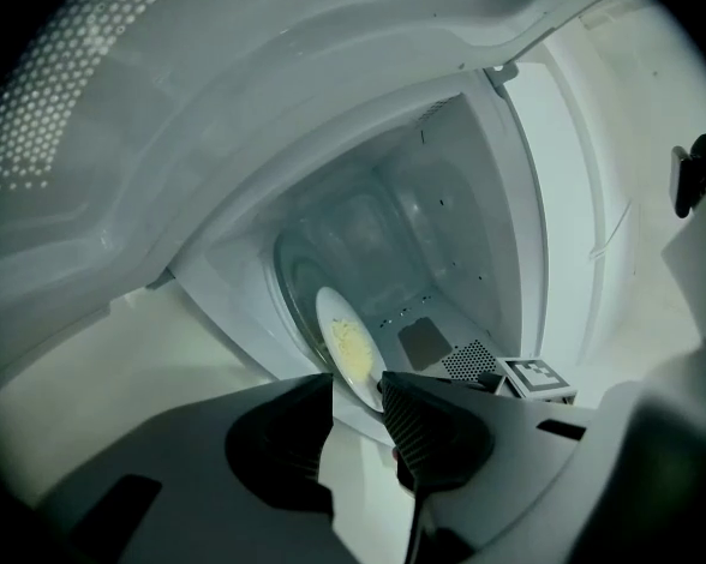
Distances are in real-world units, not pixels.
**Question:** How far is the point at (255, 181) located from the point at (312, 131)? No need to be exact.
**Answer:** Approximately 3 cm.

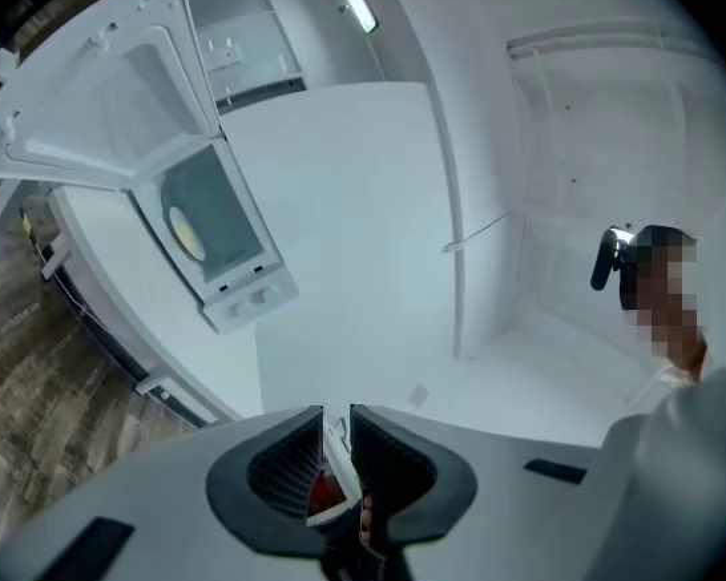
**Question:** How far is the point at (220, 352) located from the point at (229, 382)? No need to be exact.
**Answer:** Approximately 8 cm.

